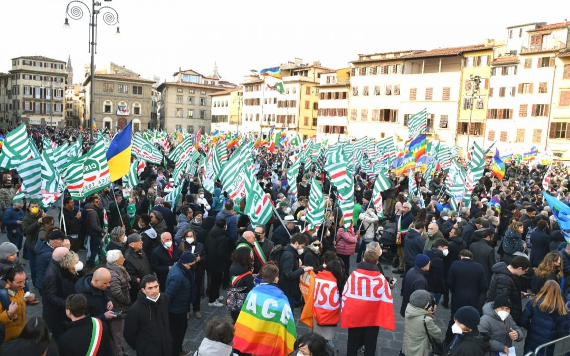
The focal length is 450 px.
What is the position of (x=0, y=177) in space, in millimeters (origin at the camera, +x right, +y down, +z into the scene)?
(-9387, -17, 14906)

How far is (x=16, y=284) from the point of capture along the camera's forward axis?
4.76 m

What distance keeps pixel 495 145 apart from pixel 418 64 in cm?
1293

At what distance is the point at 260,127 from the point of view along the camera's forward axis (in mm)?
68688

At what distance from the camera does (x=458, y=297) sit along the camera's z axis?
6.47m

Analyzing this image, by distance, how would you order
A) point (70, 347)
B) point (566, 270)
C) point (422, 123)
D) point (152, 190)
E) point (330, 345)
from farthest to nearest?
point (422, 123), point (152, 190), point (566, 270), point (330, 345), point (70, 347)

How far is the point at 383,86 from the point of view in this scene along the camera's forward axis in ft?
169

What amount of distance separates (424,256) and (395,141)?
45.0 metres

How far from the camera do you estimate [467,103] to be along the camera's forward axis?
45.4 m

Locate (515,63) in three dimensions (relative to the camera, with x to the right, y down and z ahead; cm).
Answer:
(2150, -1066, 4209)

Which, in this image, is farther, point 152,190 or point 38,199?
point 152,190

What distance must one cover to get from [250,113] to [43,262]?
6644 centimetres

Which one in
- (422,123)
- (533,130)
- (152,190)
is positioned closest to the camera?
(152,190)

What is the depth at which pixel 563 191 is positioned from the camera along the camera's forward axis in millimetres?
16188

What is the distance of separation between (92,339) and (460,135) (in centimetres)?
4621

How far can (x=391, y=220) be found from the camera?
13914 millimetres

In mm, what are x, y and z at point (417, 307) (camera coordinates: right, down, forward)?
(1519, 1480, 5176)

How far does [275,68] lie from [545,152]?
26400mm

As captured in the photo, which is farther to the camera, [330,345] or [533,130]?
[533,130]

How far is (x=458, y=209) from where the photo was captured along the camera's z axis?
38.4 feet

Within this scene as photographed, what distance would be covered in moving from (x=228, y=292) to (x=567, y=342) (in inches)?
159

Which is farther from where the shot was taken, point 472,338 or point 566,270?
point 566,270

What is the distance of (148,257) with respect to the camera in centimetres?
740
